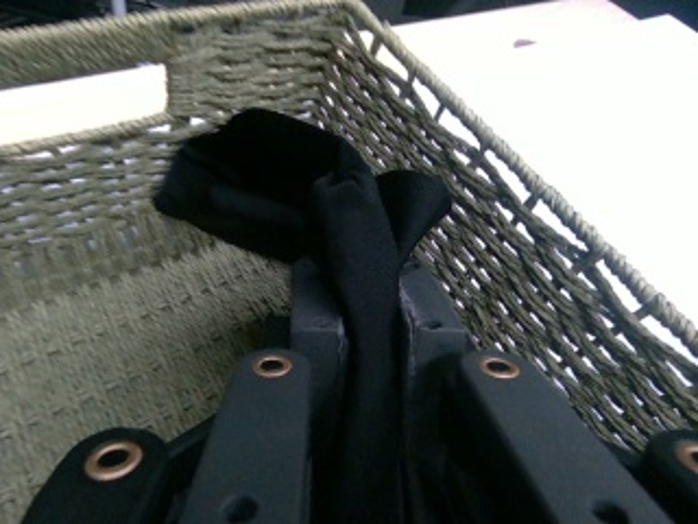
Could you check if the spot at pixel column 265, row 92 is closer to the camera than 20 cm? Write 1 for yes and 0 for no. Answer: 0
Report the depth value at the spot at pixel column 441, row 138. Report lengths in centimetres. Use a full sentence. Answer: The spot at pixel column 441, row 138 sits 20.6 cm from the camera.
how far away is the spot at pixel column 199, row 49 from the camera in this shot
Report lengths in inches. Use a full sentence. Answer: Looking through the camera, the spot at pixel column 199, row 49 is about 7.9 in away.
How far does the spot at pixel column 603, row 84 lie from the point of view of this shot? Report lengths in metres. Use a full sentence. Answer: From the lens, the spot at pixel column 603, row 84 is about 0.513 m away.
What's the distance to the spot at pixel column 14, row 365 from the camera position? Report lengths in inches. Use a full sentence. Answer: In this image, the depth of the spot at pixel column 14, row 365 is roughly 7.9 in.
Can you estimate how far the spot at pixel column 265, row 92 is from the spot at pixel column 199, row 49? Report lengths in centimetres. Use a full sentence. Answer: Measured point to point, the spot at pixel column 199, row 49 and the spot at pixel column 265, row 92 are 4.4 cm apart.
